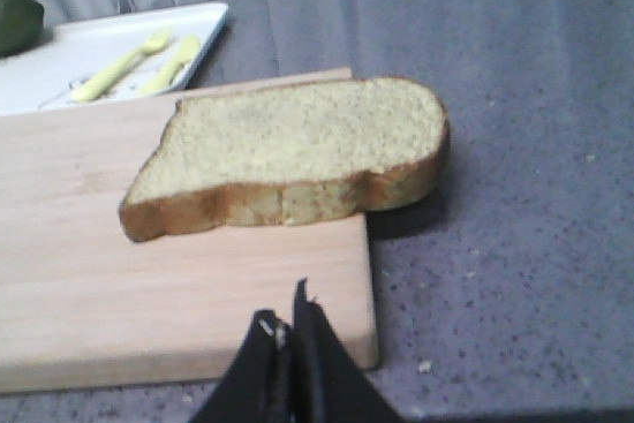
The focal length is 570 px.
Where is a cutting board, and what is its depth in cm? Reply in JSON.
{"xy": [37, 297], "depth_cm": 22.6}
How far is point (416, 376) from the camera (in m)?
0.18
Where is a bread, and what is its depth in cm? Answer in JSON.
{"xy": [301, 153], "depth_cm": 25.6}
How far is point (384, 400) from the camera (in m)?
0.08
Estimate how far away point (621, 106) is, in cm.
31.0
